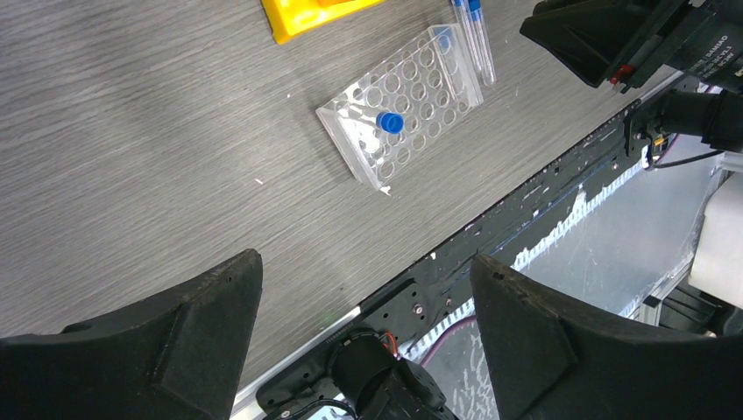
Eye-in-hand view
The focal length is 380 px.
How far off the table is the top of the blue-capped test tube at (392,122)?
3.4 inches
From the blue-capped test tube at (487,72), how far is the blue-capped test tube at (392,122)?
7.4 inches
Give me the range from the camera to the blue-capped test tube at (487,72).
14.9 inches
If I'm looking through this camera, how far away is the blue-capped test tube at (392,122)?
9.7 inches
